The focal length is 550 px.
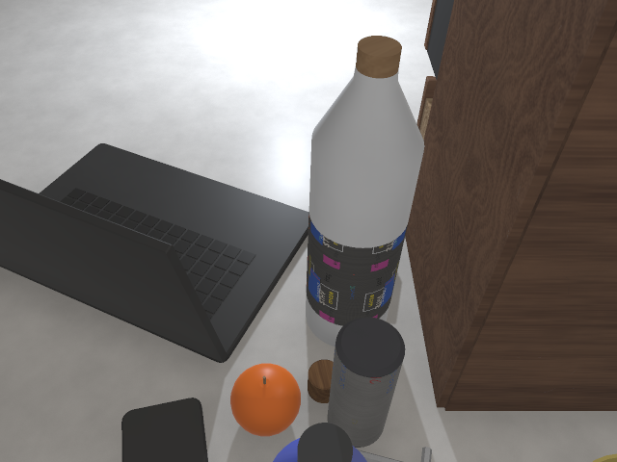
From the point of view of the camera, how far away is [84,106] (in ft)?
2.809

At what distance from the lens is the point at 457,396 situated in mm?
498

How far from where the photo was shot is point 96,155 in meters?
0.754

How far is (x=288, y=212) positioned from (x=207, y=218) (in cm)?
10.0

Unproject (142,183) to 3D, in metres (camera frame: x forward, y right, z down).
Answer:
(0.716, -0.218, -0.062)

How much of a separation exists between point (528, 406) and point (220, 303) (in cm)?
32.2

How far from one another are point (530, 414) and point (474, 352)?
0.428 ft

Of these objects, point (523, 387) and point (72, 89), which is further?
point (72, 89)

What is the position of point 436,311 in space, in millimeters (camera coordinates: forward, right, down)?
(526, 123, 78)

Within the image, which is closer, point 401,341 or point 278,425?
point 401,341

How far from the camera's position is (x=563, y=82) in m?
0.280

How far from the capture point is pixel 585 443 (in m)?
0.501

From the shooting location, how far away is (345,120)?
0.392 metres

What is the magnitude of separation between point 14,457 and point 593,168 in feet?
1.668

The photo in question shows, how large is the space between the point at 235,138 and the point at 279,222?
0.200 meters

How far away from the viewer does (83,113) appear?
33.21 inches

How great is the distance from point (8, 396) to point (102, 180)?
30.0 centimetres

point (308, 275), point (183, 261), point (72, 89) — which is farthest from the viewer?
point (72, 89)

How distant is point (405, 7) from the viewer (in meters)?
1.135

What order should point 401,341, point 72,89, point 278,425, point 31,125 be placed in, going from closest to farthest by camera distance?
point 401,341 → point 278,425 → point 31,125 → point 72,89

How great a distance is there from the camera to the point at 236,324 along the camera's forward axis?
22.32 inches

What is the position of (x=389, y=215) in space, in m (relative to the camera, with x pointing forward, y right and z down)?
(0.431, 0.064, -0.013)

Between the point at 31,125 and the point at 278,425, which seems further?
the point at 31,125
